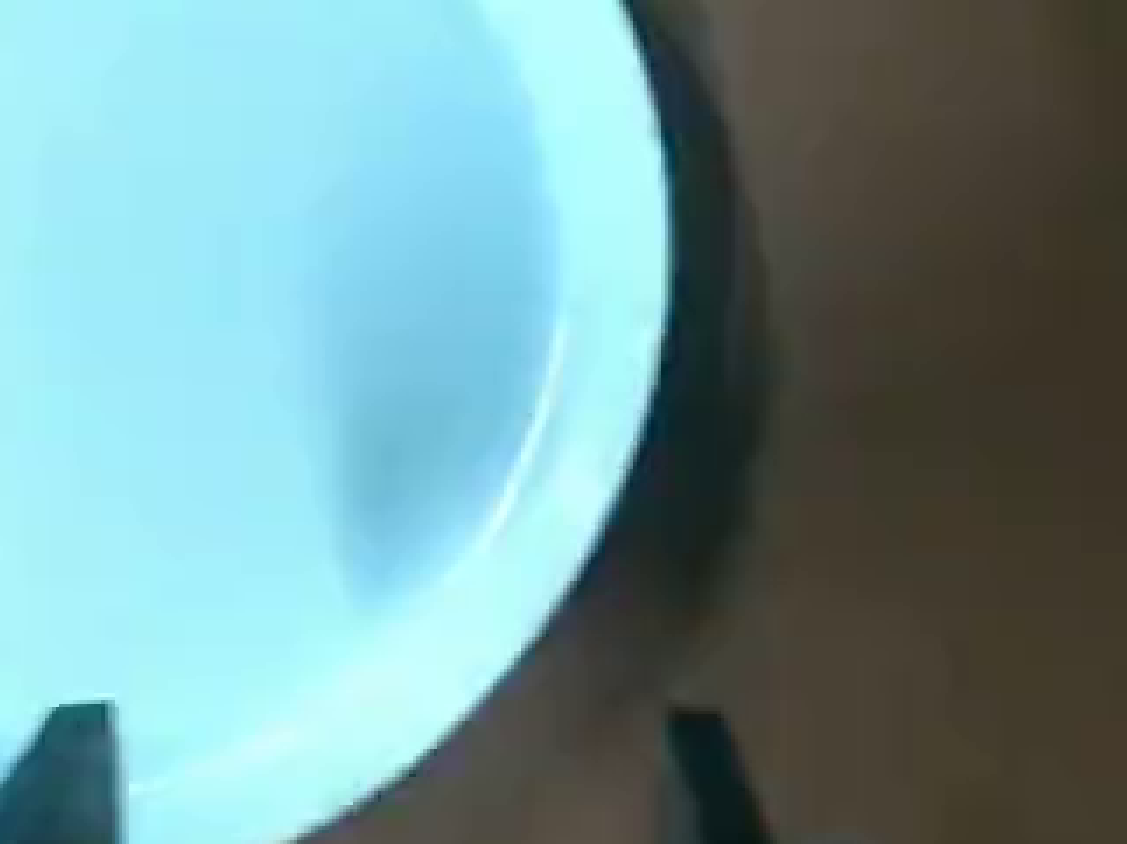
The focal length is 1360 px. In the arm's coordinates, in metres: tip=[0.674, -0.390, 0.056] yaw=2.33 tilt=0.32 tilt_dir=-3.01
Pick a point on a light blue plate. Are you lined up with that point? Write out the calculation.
Light blue plate: pixel (12, 239)
Where the gripper would land: (361, 703)
Gap right in the picture ≈ -0.050 m
Gap up in the picture ≈ 0.065 m
Picture right, in the arm's axes = (cos(yaw), sin(yaw)) = (cos(2.33), sin(2.33)) = (-0.688, 0.725)
Picture up, in the arm's axes = (-sin(yaw), cos(yaw)) = (-0.725, -0.688)
Move = gap right × picture right + gap up × picture up = -0.050 × (-0.688, 0.725) + 0.065 × (-0.725, -0.688) = (-0.013, -0.081) m
Target = tip + move = (0.674, -0.390) + (-0.013, -0.081) = (0.661, -0.471) m
Length of the move = √((-0.013)² + (-0.081)²) = 0.082 m
Lined up (within 0.02 m)? 0.082 ≥ 0.02, so no
